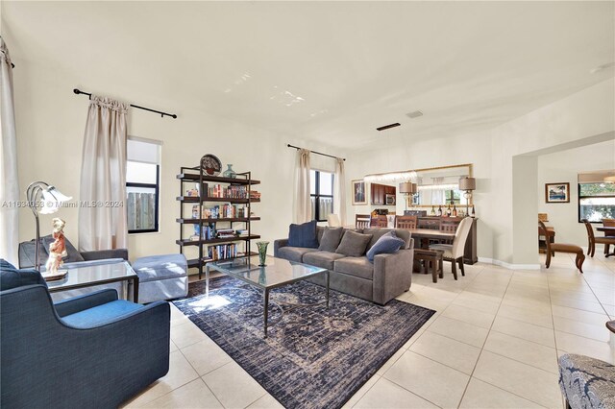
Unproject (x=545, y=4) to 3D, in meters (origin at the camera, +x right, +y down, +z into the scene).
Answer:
(1.96, -1.65, 1.97)

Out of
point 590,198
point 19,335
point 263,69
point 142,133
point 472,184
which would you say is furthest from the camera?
point 590,198

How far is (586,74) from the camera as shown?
9.80ft

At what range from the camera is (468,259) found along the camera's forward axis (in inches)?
197

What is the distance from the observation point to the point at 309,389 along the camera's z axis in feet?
5.14

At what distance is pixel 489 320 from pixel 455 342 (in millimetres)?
744

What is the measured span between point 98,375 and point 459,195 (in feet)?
20.7

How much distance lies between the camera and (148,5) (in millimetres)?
2012

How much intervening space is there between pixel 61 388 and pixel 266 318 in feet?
4.28

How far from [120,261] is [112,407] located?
1682 mm

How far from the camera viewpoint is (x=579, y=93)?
3.44 m

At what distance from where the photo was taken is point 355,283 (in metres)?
3.10

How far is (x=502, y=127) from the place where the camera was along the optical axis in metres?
4.80

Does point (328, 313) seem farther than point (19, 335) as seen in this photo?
Yes

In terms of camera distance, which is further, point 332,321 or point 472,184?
point 472,184

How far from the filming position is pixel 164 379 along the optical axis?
1.66 meters

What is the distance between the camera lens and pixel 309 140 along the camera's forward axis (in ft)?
19.8

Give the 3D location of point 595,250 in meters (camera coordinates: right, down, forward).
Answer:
(7.64, 1.21, 6.35)

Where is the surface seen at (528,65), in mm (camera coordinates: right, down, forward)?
(2598, -1629, 2805)

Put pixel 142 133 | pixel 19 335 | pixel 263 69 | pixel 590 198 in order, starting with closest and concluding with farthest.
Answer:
pixel 19 335, pixel 263 69, pixel 142 133, pixel 590 198

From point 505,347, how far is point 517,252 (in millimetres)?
3569

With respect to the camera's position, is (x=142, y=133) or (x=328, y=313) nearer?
(x=328, y=313)

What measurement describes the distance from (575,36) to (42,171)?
605 cm
